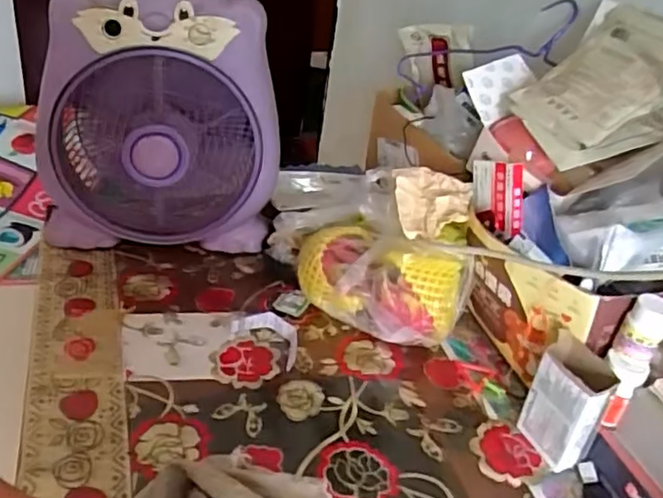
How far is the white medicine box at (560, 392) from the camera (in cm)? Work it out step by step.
Opposite edges: (588, 348), (543, 460)
Real size: about 12.2 cm
Size in pixels = sqrt((588 - 543)^2 + (460 - 348)^2) = 121 px
Focal length: about 630 px
Distance = focal length * real size / size in pixels = 630 * 12.2 / 121 = 63.5 cm
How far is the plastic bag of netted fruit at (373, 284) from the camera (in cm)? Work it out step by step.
Opposite edges: (297, 258), (462, 310)
Real size: about 21.3 cm
Size in pixels = sqrt((462 - 297)^2 + (310 - 258)^2) = 173 px
Distance = focal length * real size / size in pixels = 630 * 21.3 / 173 = 77.6 cm
